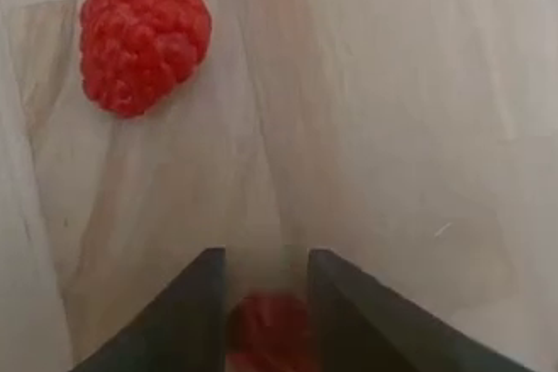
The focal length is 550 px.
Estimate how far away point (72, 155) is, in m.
0.10
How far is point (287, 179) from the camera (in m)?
0.10
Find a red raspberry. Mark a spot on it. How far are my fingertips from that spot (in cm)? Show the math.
Where the fingertips would meet: at (275, 266), depth ≈ 10.9 cm
Red raspberry: at (141, 34), depth ≈ 9.0 cm
Forward = object depth - fingertip depth = 9.0 - 10.9 = -1.9 cm
Right of the fingertips ≈ -2.4 cm
Down from the fingertips ≈ -4.1 cm
Straight-line distance = √(forward² + right² + down²) = √((-1.9)² + (-2.4)² + (-4.1)²) = 5.1 cm
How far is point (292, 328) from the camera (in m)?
0.10
